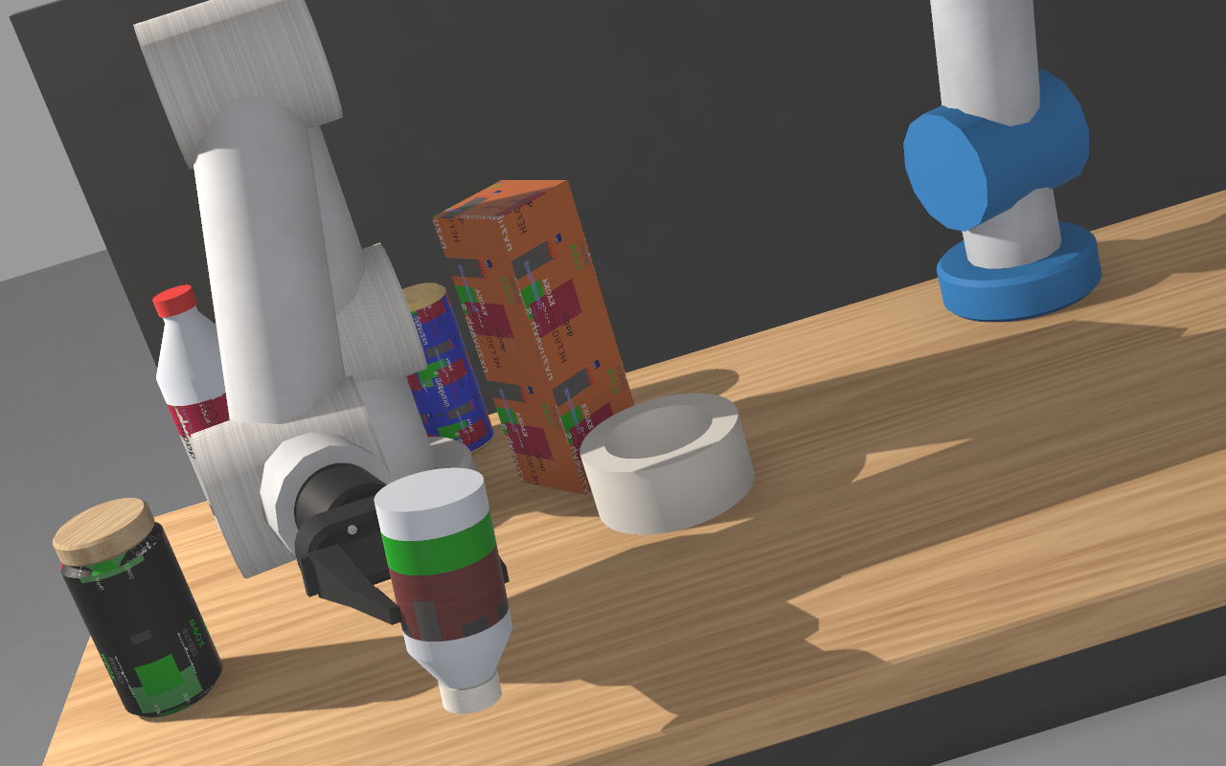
(1) For the jar located at (138, 607) and point (1038, 22), which is farther from the camera?
Solution: Point (1038, 22)
(2) Taking depth into account, what's the distance between the jar located at (138, 607) and the bottle located at (447, 581)? Roughly is fine.
Solution: 316 millimetres
(3) Okay, how far behind the bottle located at (447, 581) does point (572, 276) sit? Roughly is fine.
Solution: 356 millimetres
